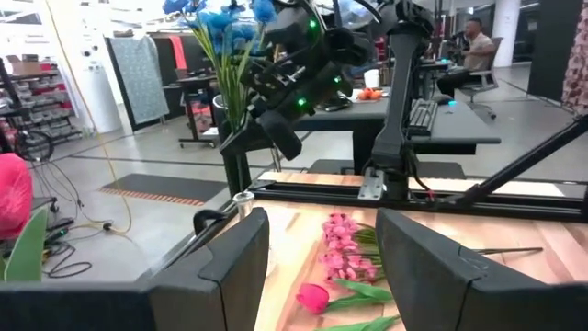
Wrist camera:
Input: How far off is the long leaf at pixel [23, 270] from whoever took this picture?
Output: 15.7cm
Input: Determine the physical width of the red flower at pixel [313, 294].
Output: 4.2cm
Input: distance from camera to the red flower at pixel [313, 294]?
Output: 42.1cm
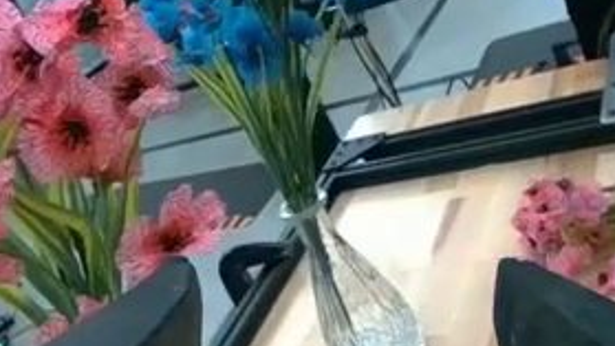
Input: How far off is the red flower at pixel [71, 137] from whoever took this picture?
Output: 19.9cm
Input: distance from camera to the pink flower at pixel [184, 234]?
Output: 20.8cm
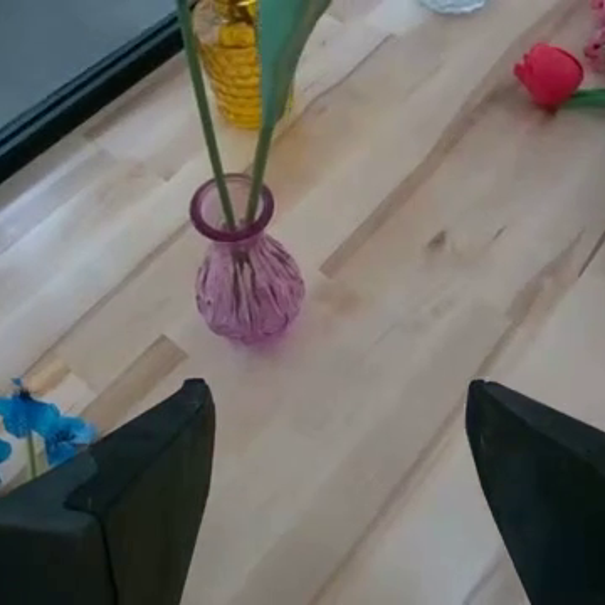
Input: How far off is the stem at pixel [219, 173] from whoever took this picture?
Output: 23.9cm
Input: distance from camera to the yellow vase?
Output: 36.3cm
